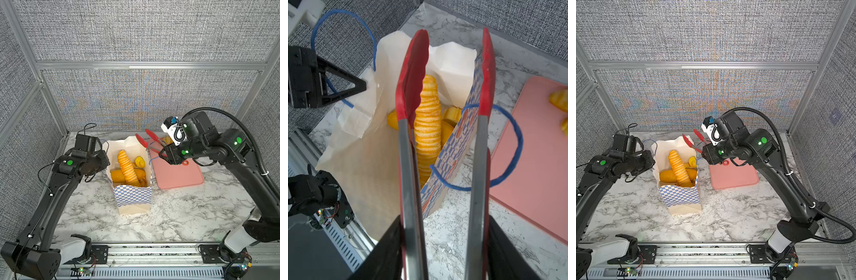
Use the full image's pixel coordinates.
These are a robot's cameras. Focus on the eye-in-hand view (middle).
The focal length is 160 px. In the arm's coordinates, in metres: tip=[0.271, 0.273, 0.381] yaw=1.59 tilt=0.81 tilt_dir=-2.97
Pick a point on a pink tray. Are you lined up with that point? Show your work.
Pink tray: at (555, 181)
Going straight down, the gripper lands at: (464, 199)
Error right in the picture: about 0.238 m
Error up in the picture: about 0.041 m
Picture right, in the arm's axes = (cos(yaw), sin(yaw)) = (cos(1.59), sin(1.59)) = (-0.019, 1.000)
Picture up, in the arm's axes = (-sin(yaw), cos(yaw)) = (-1.000, -0.019)
Move = error right * picture right + error up * picture up = 0.238 * (-0.019, 1.000) + 0.041 * (-1.000, -0.019) = (-0.046, 0.237) m
Goal = tip + move = (0.271, 0.273) + (-0.046, 0.237) = (0.225, 0.510) m
Length of the move = sqrt((-0.046)^2 + 0.237^2) = 0.241 m
Lined up (within 0.02 m)? 0.241 >= 0.02, so no
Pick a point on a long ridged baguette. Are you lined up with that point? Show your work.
Long ridged baguette: at (428, 121)
Going straight down, the gripper lands at: (464, 199)
Error right in the picture: about -0.060 m
Error up in the picture: about 0.143 m
Picture right, in the arm's axes = (cos(yaw), sin(yaw)) = (cos(1.59), sin(1.59)) = (-0.019, 1.000)
Picture up, in the arm's axes = (-sin(yaw), cos(yaw)) = (-1.000, -0.019)
Move = error right * picture right + error up * picture up = -0.060 * (-0.019, 1.000) + 0.143 * (-1.000, -0.019) = (-0.142, -0.063) m
Goal = tip + move = (0.271, 0.273) + (-0.142, -0.063) = (0.129, 0.210) m
Length of the move = sqrt((-0.142)^2 + (-0.063)^2) = 0.155 m
Lined up (within 0.02 m)? 0.155 >= 0.02, so no
